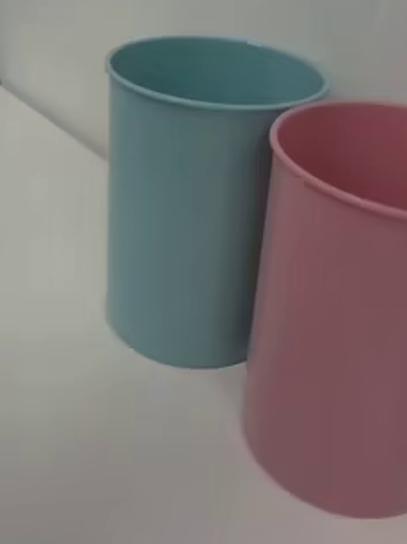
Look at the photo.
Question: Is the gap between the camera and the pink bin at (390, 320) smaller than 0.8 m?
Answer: Yep.

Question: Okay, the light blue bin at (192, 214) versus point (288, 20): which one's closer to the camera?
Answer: The light blue bin at (192, 214).

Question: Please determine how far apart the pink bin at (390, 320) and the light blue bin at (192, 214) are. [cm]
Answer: 16.4 cm.

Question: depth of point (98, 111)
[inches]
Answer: 33.0 in.

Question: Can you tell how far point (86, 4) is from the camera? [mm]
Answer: 788 mm.

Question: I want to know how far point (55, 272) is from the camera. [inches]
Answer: 25.3 in.

